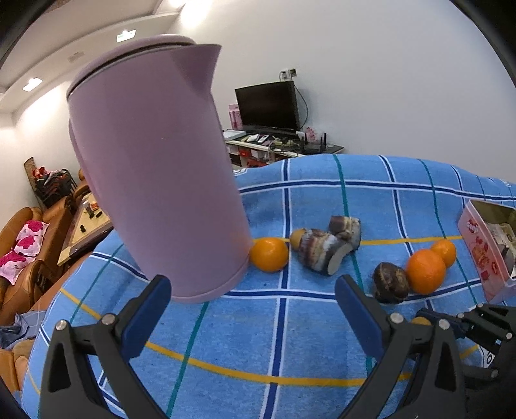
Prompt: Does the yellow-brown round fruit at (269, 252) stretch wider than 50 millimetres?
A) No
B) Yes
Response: A

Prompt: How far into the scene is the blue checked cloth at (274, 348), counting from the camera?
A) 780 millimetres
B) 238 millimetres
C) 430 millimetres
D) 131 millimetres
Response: D

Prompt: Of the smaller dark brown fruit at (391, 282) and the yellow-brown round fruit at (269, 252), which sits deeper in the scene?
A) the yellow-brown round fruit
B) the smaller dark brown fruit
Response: A

